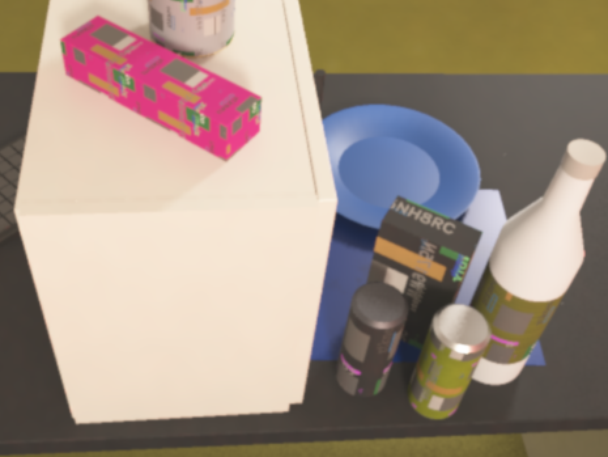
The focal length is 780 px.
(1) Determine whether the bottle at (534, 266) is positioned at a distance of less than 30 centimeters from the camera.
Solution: No
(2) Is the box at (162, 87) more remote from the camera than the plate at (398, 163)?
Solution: No
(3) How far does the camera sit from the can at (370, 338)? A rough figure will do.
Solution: Roughly 72 centimeters
